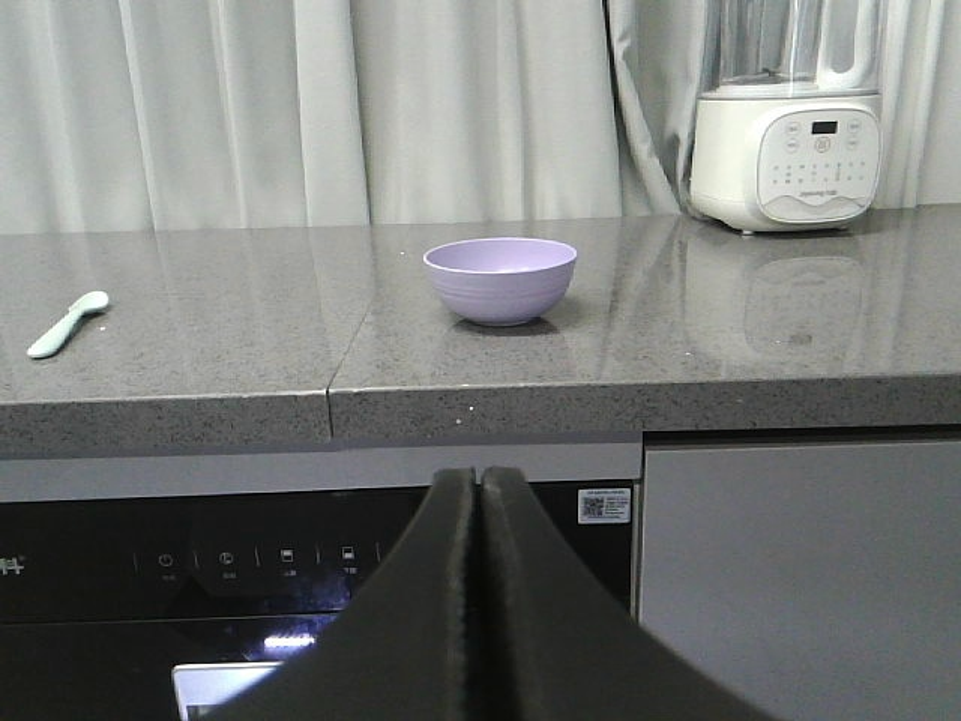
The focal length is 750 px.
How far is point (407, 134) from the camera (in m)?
1.112
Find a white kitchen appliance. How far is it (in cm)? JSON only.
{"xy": [789, 104], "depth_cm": 88.2}
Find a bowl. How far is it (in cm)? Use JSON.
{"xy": [496, 281], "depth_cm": 59.3}
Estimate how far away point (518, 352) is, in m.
0.585
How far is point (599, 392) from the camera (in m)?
0.525
